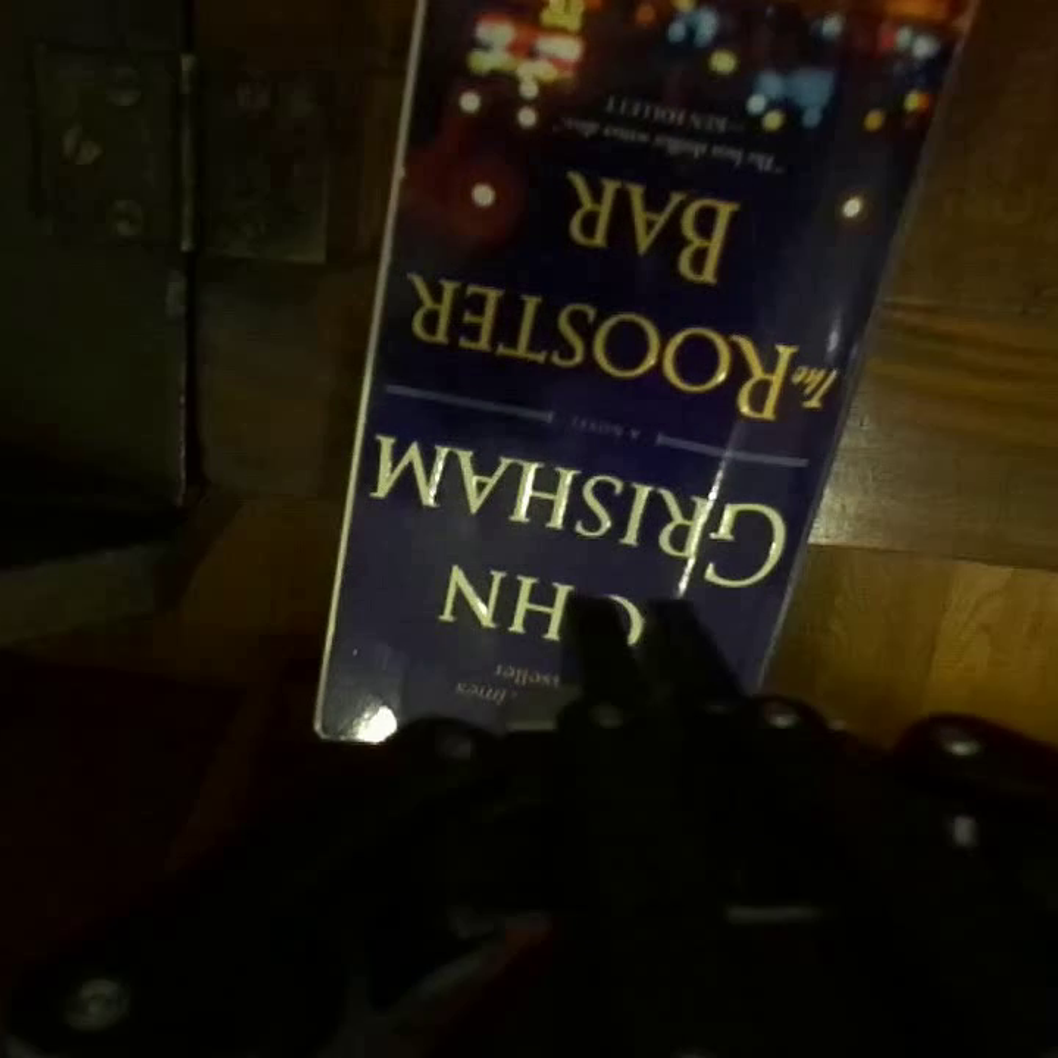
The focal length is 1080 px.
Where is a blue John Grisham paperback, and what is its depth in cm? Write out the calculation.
Location: (660, 149)
Edge pixels: (373, 329), (848, 398)
Size in the image = √((848 - 373)² + (398 - 329)²) = 480 px
Physical size ≈ 10.3 cm
Distance = focal length × physical size / size in the image = 1080 × 10.3 / 480 = 23.2 cm
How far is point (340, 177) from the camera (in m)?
0.244
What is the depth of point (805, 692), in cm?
120.8
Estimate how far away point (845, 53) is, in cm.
20.5
